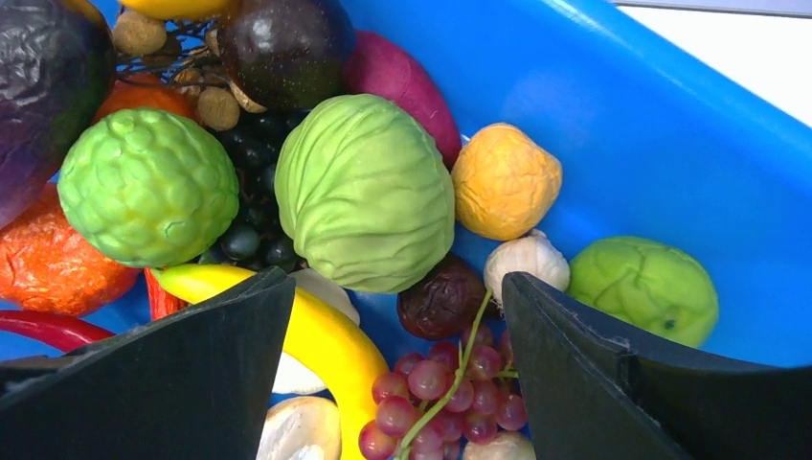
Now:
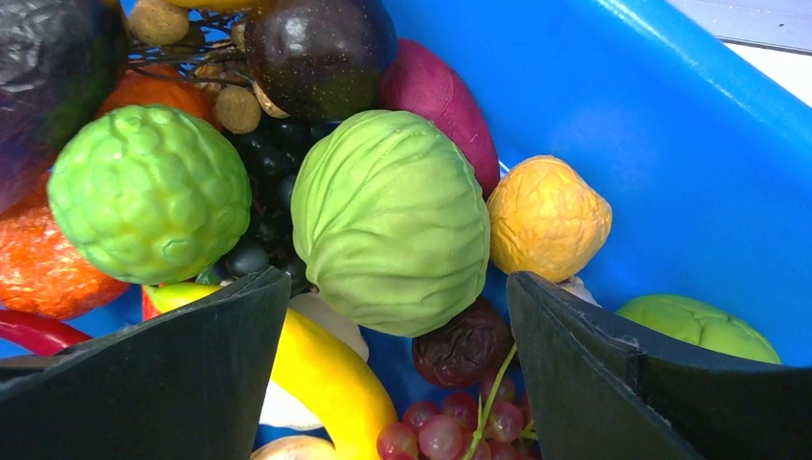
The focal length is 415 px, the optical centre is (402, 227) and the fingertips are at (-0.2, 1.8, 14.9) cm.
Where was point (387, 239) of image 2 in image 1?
[359, 203]
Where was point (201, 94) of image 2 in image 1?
[183, 98]
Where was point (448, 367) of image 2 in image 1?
[429, 318]
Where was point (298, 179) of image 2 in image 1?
[278, 164]
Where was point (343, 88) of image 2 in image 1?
[310, 78]
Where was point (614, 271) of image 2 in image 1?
[571, 221]
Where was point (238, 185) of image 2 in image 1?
[226, 173]
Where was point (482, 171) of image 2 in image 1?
[444, 143]
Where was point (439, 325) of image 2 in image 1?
[417, 279]
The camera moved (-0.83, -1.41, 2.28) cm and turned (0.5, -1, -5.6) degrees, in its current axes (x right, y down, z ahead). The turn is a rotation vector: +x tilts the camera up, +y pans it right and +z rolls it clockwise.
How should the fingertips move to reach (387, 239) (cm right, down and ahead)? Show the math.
In image 1: (359, 203)
Lens distortion: small
Corrected for the turn = (359, 203) rotated by (-0.5, 1, 5.6) degrees = (369, 203)
Shift in y = 203 - 239 = -36 px
Pixels from centre = 203 - 227 = -24 px
Depth = (focal length · move down - pixels from centre · move ahead) / shift = (415 · (-1.41) - (-24) · 2.28) / (-36) = (-585.15 - (-54.72)) / (-36) = -530.43 / (-36) = 14.7 cm
Right of the camera = (x - centre x) · depth / focal length = (387 - 402) · 14.7 / 415 = -0.5 cm
Down from the camera = (y - centre y) · depth / focal length = (239 - 227) · 14.7 / 415 = 0.4 cm
Offset = (right, down, depth) - fingertips = (-0.5, 0.4, 14.7) - (-0.2, 1.8, 14.9) = (-0.3, -1.4, -0.2) cm
Between the fingers? maybe
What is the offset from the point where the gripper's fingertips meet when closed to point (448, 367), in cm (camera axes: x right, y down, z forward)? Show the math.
In image 1: (429, 318)
Lens distortion: small
Corrected for the turn = (429, 318) rotated by (-0.5, 1, 5.6) degrees = (427, 324)
Shift in y = 324 - 367 = -43 px
Pixels from centre = 324 - 227 = 97 px
Depth = (focal length · move down - pixels from centre · move ahead) / shift = (415 · (-1.41) - 97 · 2.28) / (-43) = (-585.15 - 221.16) / (-43) = -806.31 / (-43) = 18.8 cm
Right of the camera = (x - centre x) · depth / focal length = (448 - 402) · 18.8 / 415 = 2.1 cm
Down from the camera = (y - centre y) · depth / focal length = (367 - 227) · 18.8 / 415 = 6.3 cm
Offset = (right, down, depth) - fingertips = (2.1, 6.3, 18.8) - (-0.2, 1.8, 14.9) = (2.3, 4.5, 3.9) cm
Between the fingers? no
